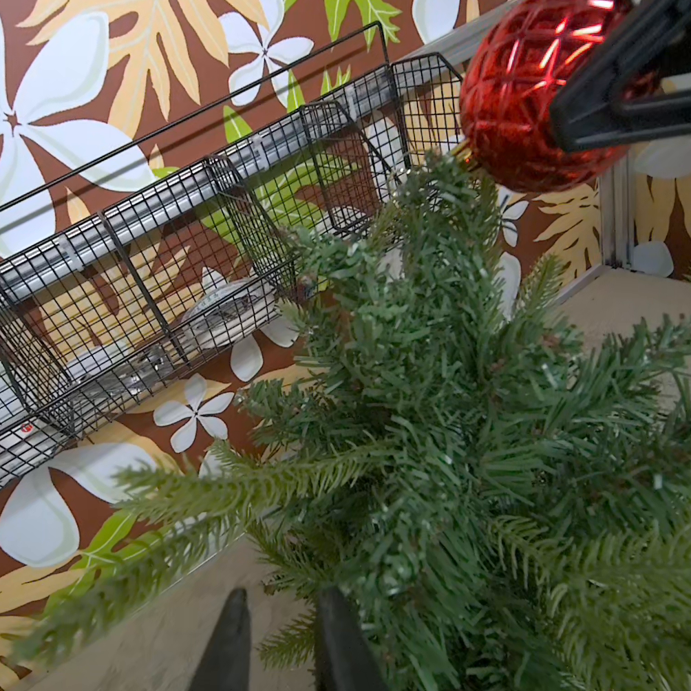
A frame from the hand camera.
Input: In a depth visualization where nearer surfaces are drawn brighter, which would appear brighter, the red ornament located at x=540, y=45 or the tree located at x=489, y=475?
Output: the red ornament
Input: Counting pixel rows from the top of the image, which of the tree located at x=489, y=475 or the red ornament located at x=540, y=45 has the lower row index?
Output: the red ornament
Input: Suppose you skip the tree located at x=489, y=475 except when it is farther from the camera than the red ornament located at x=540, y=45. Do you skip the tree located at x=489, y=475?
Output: no
